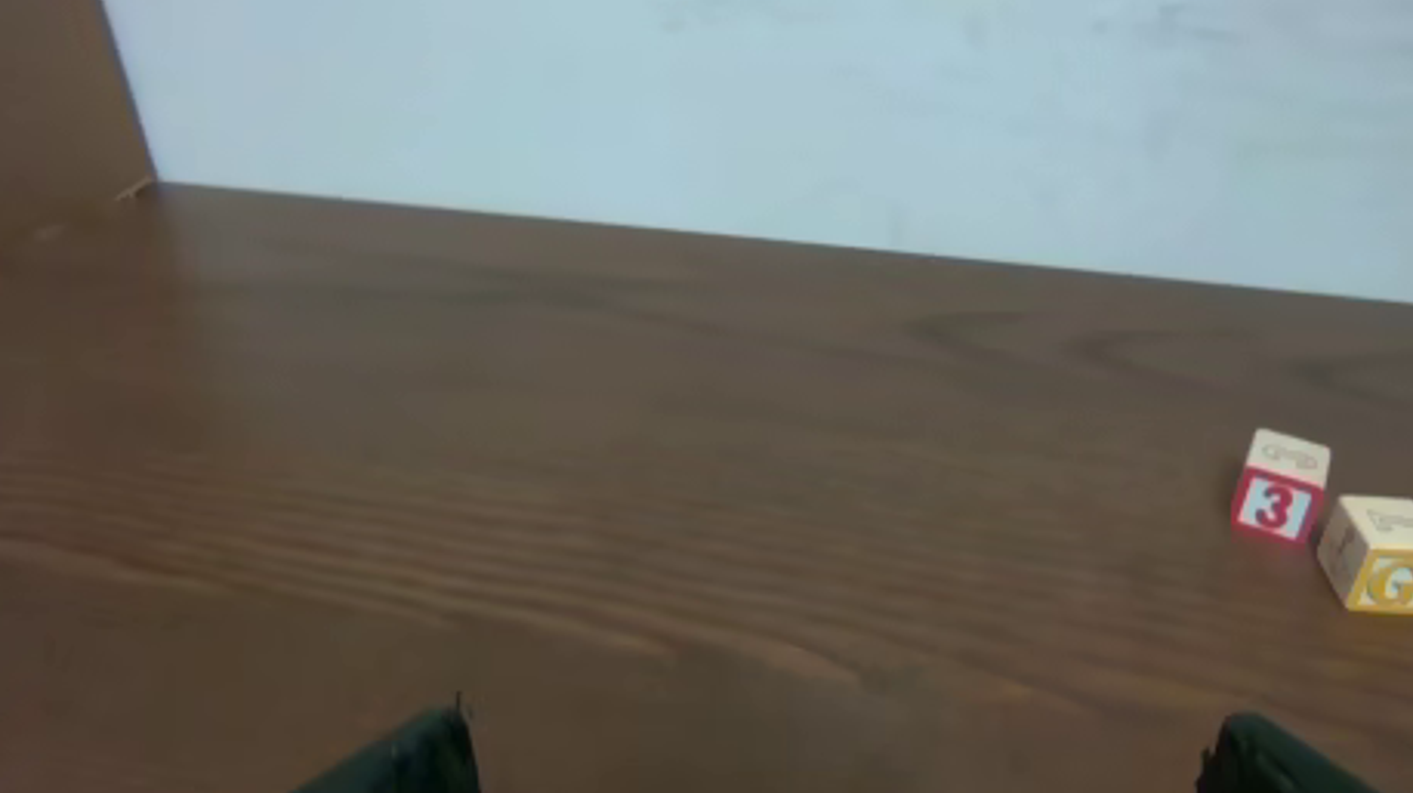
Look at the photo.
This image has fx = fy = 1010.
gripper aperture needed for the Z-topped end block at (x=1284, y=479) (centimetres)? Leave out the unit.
3.0
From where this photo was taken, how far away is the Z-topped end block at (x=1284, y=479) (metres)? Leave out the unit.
0.377
